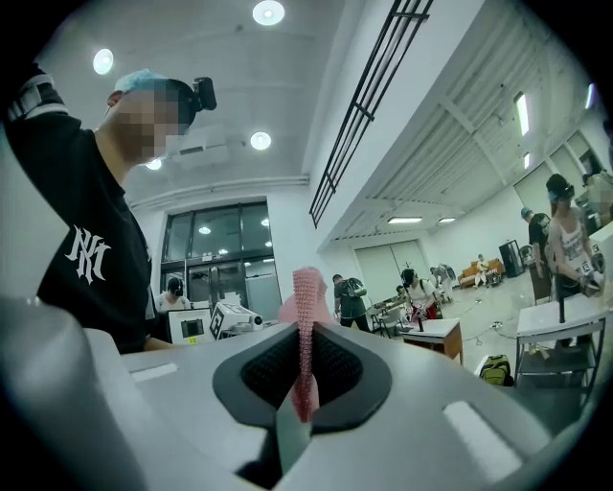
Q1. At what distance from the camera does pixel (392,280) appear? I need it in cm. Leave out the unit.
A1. 455.7

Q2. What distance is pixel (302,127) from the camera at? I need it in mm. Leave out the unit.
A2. 3279

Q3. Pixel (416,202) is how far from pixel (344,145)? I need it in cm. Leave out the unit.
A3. 226.1

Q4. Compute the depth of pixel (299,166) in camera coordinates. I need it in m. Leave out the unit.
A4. 4.510

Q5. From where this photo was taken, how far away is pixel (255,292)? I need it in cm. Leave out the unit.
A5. 376.4

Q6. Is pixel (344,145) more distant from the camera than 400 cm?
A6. no

